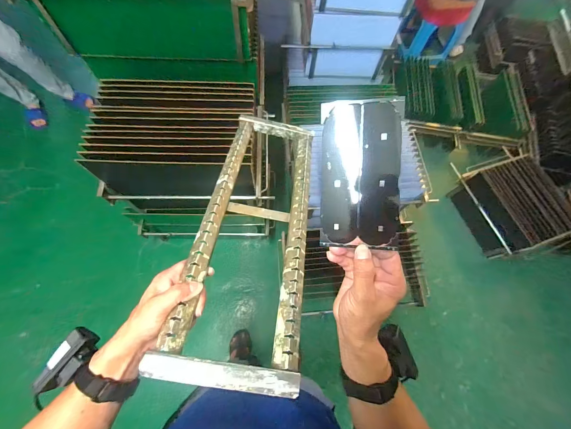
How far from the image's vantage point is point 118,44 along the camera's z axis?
2.844 feet

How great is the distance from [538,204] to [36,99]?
3200 mm

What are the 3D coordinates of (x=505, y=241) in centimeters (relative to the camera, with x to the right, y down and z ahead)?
(123.7, 15.4, 144.6)

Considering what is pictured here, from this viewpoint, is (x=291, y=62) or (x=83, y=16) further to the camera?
(x=291, y=62)

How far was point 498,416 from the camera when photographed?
135.0 cm

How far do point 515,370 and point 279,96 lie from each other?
221.8 cm

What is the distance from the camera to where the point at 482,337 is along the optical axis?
1.427 m

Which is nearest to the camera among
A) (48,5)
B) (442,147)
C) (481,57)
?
(48,5)

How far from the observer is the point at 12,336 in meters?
1.432

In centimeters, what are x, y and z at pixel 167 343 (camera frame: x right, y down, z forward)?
(-14.0, 15.2, 30.4)

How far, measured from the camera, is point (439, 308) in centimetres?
144.1

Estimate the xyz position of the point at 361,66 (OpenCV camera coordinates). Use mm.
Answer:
(429, -834, 1454)

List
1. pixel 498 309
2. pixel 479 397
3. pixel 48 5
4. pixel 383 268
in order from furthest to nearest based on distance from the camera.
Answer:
1. pixel 498 309
2. pixel 479 397
3. pixel 48 5
4. pixel 383 268

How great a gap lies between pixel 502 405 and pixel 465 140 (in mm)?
1509

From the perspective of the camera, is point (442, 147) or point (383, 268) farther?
point (442, 147)

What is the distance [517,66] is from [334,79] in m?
1.307

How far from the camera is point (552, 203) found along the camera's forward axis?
1432 millimetres

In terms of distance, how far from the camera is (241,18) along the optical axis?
757 mm

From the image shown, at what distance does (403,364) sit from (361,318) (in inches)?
4.94

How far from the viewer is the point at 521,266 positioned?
60.15 inches

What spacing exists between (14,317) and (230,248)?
1.224m

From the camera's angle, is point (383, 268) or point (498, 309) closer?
point (383, 268)

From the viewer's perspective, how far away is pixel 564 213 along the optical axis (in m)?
1.414
